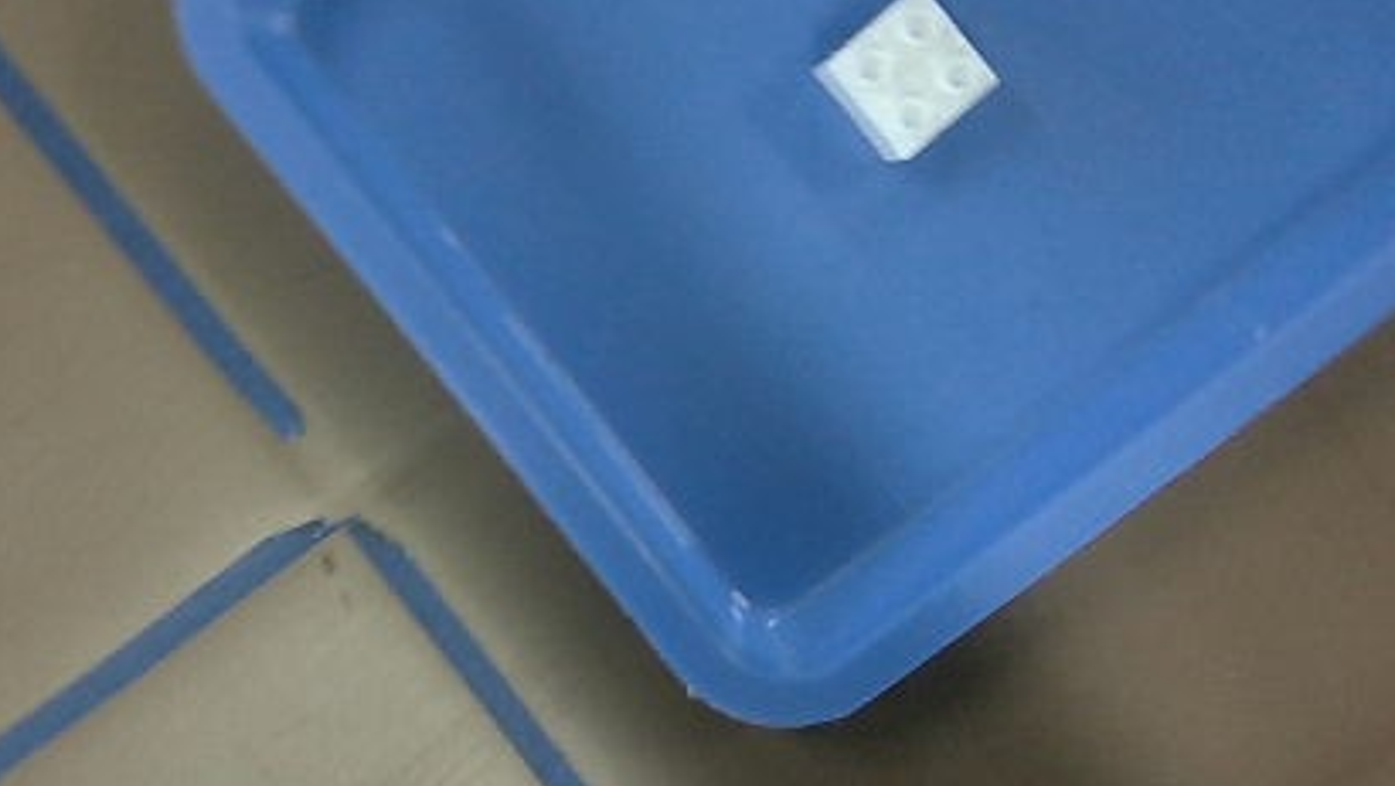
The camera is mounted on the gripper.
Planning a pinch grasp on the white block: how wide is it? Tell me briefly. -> The white block: about 35 mm.
